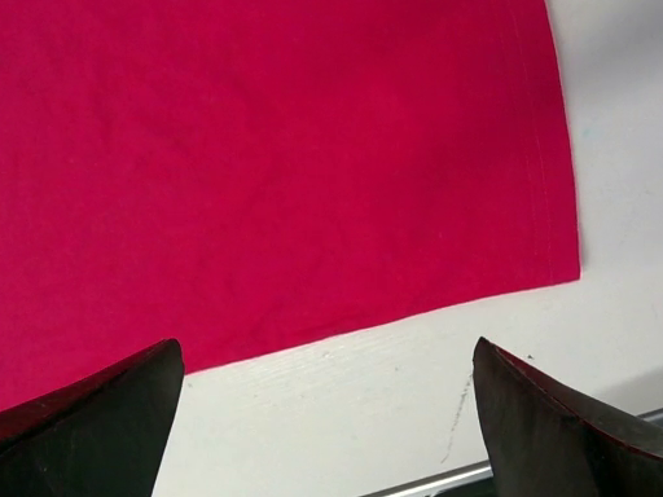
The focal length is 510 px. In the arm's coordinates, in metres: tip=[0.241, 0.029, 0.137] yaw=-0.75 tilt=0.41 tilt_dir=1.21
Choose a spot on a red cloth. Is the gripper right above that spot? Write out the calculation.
Red cloth: pixel (238, 170)
Where the gripper would land: (375, 208)
Error right in the picture ≈ -0.070 m
Error up in the picture ≈ 0.017 m
Picture right, in the arm's axes = (cos(yaw), sin(yaw)) = (cos(-0.75), sin(-0.75)) = (0.732, -0.682)
Picture up, in the arm's axes = (-sin(yaw), cos(yaw)) = (0.682, 0.732)
Move = error right * picture right + error up * picture up = -0.070 * (0.732, -0.682) + 0.017 * (0.682, 0.732) = (-0.040, 0.060) m
New position = tip + move = (0.241, 0.029) + (-0.040, 0.060) = (0.201, 0.089) m
Distance to move = sqrt((-0.040)^2 + 0.060^2) = 0.072 m
Lined up (within 0.02 m)? 0.072 >= 0.02, so no
